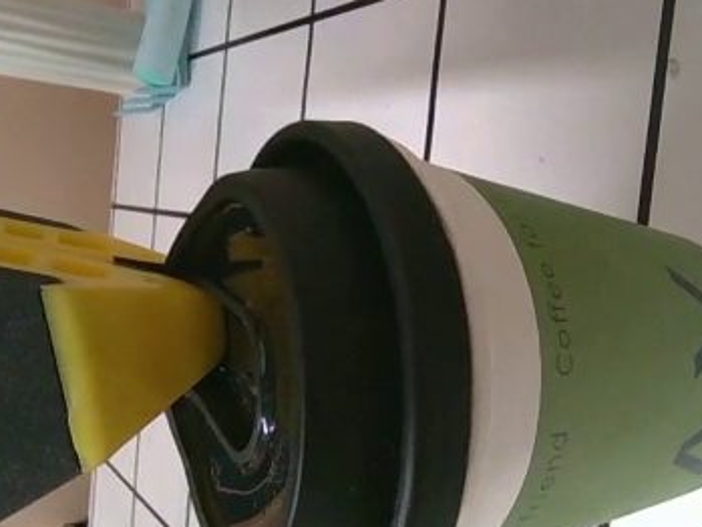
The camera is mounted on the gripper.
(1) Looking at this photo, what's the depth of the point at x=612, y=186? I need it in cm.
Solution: Looks like 22.6cm.
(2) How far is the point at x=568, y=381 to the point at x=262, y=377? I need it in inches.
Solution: It comes to 2.0in.
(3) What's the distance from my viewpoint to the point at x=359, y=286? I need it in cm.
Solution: Looks like 11.2cm.
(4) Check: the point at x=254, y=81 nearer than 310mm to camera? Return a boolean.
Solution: false
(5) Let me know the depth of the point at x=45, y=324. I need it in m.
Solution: Looks like 0.132m.
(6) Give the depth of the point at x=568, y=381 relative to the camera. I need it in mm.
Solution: Roughly 124mm from the viewpoint.
